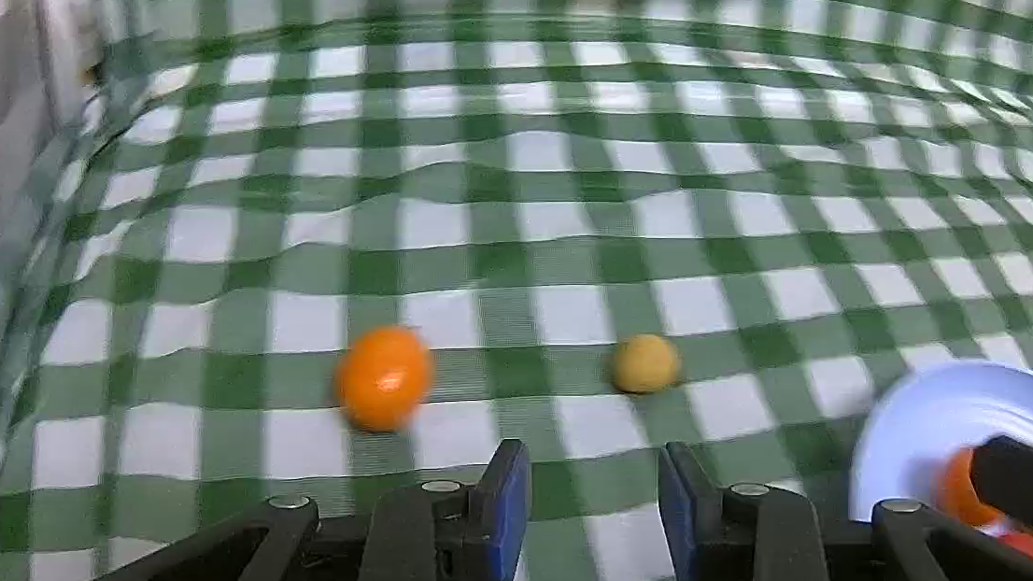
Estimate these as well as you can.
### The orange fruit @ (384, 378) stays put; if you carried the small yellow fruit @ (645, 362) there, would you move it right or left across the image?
left

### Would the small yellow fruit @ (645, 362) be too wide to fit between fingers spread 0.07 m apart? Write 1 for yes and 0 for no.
0

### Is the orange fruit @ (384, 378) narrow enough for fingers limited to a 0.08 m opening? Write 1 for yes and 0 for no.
1

